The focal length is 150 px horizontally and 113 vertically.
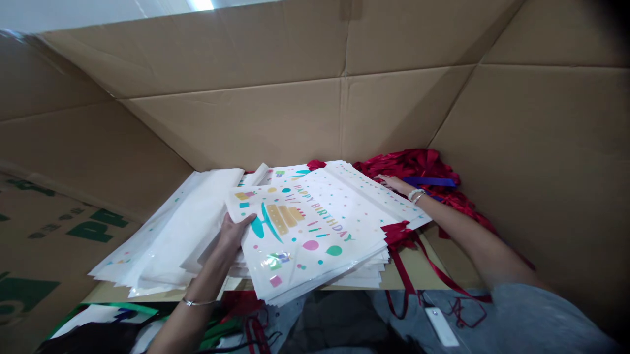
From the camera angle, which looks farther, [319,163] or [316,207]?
[319,163]

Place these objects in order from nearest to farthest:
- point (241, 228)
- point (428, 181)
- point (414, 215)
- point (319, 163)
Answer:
point (241, 228) → point (414, 215) → point (428, 181) → point (319, 163)

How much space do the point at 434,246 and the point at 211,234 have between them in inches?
23.31

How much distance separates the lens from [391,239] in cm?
38.6

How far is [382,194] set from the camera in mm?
516

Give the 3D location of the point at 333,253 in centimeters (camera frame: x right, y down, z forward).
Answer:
(4.9, 23.8, 36.7)

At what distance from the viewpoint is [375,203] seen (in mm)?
478

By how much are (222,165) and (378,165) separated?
725mm

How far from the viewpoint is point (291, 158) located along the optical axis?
0.71 meters

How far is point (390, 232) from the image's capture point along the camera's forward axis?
0.40m

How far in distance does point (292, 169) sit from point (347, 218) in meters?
0.40

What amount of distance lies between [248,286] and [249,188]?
1.199ft

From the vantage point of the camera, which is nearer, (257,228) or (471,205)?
(257,228)

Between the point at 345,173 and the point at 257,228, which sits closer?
the point at 257,228

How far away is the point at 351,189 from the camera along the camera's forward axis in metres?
0.54

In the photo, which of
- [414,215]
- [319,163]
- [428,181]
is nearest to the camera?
[414,215]

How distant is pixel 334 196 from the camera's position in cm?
52.6

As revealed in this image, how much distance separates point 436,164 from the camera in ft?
1.86

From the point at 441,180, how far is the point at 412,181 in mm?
88

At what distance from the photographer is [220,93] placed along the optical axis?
49.3cm

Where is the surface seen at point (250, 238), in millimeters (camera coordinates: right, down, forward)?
(-158, 201, 385)

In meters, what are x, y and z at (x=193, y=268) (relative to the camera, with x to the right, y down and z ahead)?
(-0.255, 0.257, 0.329)

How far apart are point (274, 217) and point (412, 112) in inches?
24.95
